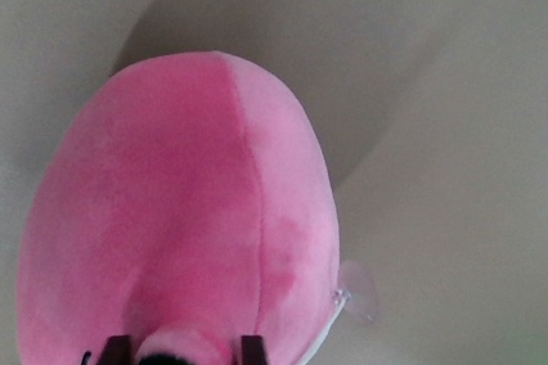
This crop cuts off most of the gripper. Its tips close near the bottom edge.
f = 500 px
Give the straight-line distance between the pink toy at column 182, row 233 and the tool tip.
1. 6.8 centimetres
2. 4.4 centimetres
2
